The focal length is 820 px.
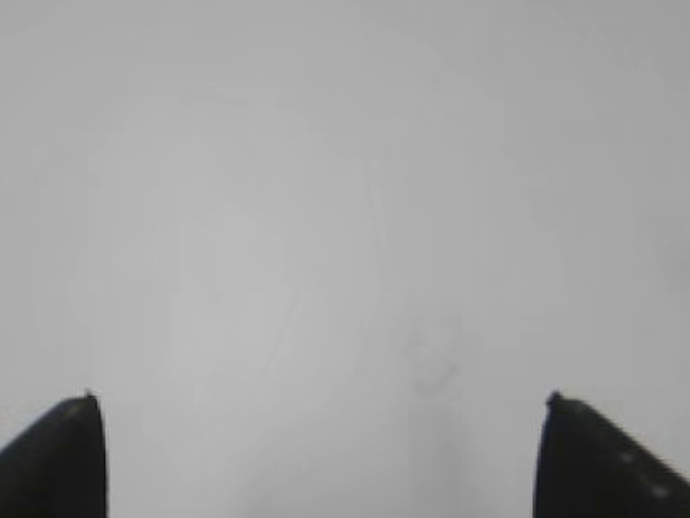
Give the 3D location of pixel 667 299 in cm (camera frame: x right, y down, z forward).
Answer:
(12.2, 1.5, 32.1)

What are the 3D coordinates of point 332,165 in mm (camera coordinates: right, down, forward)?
(-5, -38, 329)

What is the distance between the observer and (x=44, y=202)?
31.8cm

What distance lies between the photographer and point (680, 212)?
331 millimetres

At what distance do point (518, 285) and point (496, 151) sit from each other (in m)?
0.06

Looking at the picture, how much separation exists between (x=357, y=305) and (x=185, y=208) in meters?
0.08

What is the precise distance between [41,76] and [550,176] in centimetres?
21.2

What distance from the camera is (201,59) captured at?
0.34m

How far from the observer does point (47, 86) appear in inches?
13.10

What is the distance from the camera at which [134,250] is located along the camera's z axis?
31.5 cm

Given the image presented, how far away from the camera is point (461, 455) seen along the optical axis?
0.30m

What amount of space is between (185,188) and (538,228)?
0.14 m

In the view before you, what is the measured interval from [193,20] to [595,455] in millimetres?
290

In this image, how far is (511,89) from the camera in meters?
0.34

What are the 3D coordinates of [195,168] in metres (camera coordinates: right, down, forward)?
(-0.060, -0.036, 0.326)

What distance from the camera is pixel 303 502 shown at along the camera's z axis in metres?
0.29

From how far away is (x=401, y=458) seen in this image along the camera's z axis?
298 mm

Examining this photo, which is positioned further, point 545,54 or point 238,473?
point 545,54
